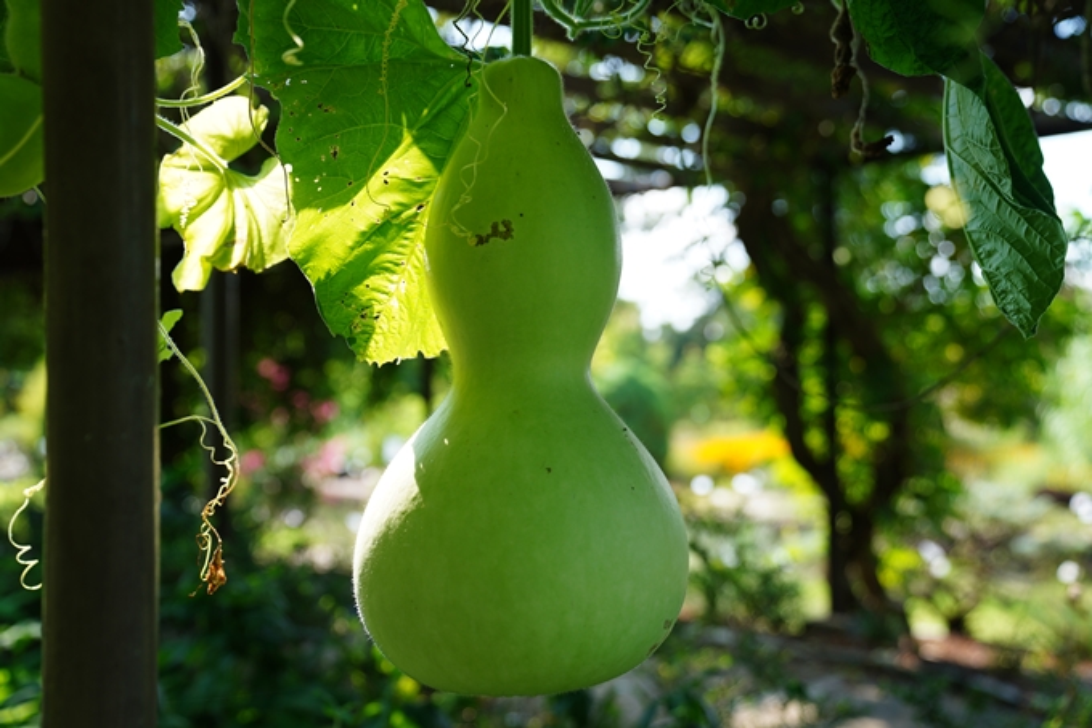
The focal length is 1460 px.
What's the physical length of the green bottle gourd located at (522, 434) (cm)? Return JSON.
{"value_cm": 27.2}

